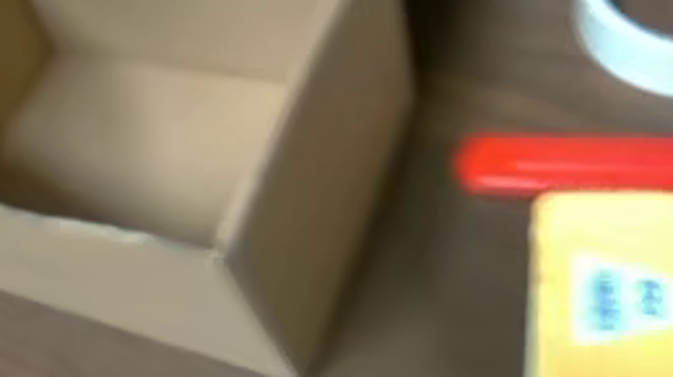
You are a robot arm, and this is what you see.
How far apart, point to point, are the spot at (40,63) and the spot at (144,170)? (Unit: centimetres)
About 9.7 cm.
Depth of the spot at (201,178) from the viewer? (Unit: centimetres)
Looks like 35.6 cm.
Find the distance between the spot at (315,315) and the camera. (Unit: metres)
It's about 0.299 m away.
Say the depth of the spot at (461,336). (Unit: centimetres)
30.1 cm.
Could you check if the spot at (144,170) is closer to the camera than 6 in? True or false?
False
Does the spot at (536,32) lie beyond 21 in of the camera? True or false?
False
